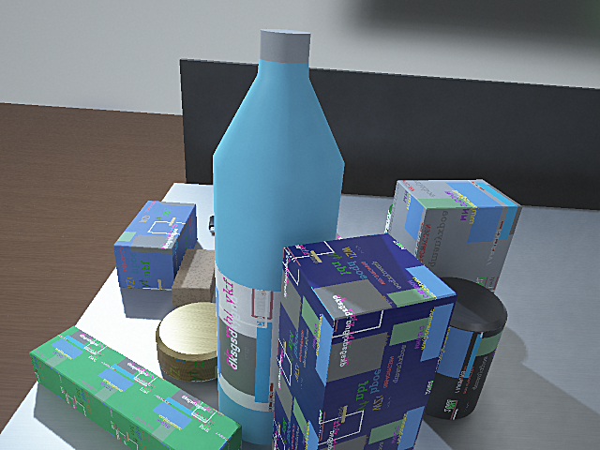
[request] Which of these is closer to the viewer: the point at [158, 380] or the box near [156, 245]?
[reply] The nearer one is the point at [158, 380].
[request] Which of these is closer to the viewer: the point at [191, 380] or the bottle near [265, 215]?
[reply] The nearer one is the bottle near [265, 215].
[request] Which of these is closer to the viewer: the point at [316, 106] or the can near [188, 342]?
[reply] The nearer one is the point at [316, 106].
[request] Which of these is closer to the viewer: the point at [362, 294] or the point at [115, 328]?
[reply] The nearer one is the point at [362, 294].
[request] Which of these is closer to the viewer: the point at [548, 368] or the point at [267, 328]?
[reply] The nearer one is the point at [267, 328].
[request] What's the length of the vector from the can near [188, 342] to the box near [156, 245] in inches?
[reply] ~5.9 inches
[request] For the log: distance between the bottle near [265, 215] and the point at [191, 380] in inches?
[reply] Roughly 8.7 inches in a straight line.
